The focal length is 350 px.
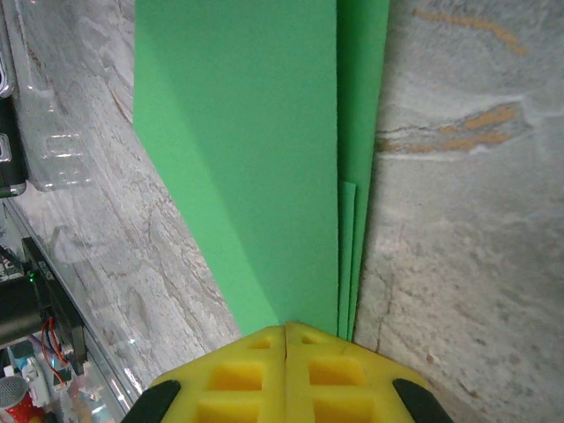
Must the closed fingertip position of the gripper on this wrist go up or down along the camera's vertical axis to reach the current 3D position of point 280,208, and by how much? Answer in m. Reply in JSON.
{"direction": "up", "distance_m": 0.036}

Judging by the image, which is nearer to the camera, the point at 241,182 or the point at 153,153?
the point at 241,182

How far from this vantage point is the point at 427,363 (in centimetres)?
6.7

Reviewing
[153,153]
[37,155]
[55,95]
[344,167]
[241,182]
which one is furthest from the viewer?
[37,155]

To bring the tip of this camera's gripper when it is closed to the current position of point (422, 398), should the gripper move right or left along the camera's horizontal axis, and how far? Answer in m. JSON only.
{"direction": "right", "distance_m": 0.022}

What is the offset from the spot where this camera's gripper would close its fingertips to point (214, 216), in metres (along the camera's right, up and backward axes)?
(-0.023, 0.034, -0.015)

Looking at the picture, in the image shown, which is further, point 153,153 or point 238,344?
point 153,153

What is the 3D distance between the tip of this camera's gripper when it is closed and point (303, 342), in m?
0.014

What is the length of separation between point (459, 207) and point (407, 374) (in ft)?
0.109

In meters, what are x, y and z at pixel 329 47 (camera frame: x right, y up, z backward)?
(0.008, 0.030, -0.063)

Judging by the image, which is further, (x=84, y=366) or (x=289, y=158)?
(x=84, y=366)

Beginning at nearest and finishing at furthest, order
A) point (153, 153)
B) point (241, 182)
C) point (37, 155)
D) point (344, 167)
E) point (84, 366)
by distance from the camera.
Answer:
point (344, 167)
point (241, 182)
point (153, 153)
point (37, 155)
point (84, 366)

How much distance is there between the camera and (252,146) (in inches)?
3.42

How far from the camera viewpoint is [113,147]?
164mm

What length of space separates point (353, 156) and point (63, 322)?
1.191 ft

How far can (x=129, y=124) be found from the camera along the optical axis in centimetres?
14.5

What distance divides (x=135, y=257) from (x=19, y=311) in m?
0.263

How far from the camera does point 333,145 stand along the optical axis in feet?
0.222

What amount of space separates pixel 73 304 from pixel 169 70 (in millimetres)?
301

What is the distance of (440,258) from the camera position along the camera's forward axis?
0.061 metres

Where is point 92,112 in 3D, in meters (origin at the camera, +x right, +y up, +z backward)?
(-0.097, 0.051, -0.174)

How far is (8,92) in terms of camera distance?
29.6 centimetres

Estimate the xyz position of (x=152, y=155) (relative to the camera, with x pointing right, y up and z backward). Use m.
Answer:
(-0.051, 0.022, -0.133)

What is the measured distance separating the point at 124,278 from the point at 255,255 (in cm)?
13.0

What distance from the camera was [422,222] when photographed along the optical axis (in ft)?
0.205

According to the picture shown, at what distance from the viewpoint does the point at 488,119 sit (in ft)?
0.169
